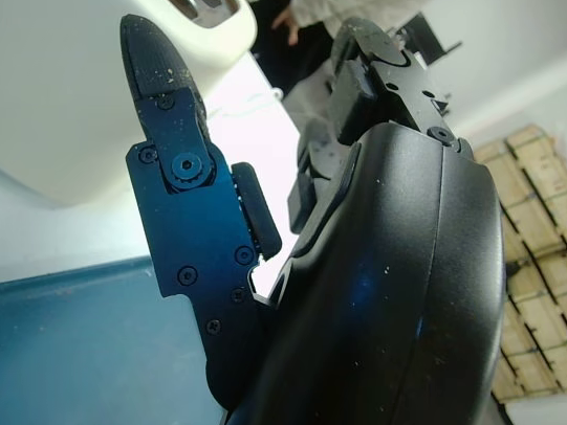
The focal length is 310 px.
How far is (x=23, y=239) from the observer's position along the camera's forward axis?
18.8 cm

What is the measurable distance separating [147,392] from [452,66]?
3.67 m

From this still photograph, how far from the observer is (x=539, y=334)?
100.17 inches

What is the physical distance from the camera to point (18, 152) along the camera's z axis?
17.4 centimetres

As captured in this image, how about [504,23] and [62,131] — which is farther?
[504,23]

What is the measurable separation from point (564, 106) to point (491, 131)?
551mm

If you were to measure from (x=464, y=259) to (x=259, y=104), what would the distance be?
491mm

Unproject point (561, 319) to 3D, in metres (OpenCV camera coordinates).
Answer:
(2.141, 0.827, 2.463)

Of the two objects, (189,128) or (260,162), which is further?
(260,162)

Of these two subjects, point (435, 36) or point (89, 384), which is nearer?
point (89, 384)

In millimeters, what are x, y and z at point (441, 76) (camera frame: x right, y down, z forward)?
(1575, -1352, 3092)

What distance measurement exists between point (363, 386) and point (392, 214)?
0.03 metres

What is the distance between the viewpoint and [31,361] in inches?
6.54

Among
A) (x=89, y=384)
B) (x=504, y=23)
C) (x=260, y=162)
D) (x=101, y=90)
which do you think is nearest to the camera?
(x=101, y=90)

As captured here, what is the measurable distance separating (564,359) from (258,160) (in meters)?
3.24

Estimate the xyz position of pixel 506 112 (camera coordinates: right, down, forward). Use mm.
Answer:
(2016, -905, 2821)

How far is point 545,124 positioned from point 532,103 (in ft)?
0.70

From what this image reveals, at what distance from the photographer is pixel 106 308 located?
0.674ft

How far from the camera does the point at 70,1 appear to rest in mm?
120

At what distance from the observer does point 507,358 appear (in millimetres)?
2682

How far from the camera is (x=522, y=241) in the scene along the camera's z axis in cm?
274.2

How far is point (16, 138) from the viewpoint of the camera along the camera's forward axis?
167 millimetres

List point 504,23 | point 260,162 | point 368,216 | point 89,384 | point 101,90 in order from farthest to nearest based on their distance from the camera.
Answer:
point 504,23 → point 260,162 → point 89,384 → point 101,90 → point 368,216
